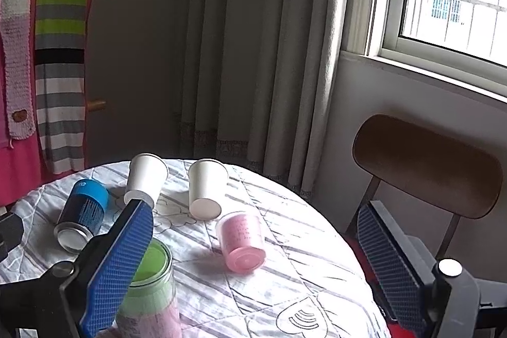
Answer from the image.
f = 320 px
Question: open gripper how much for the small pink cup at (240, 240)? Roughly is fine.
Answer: 2 in

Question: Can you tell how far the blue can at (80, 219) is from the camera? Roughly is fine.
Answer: 14 in

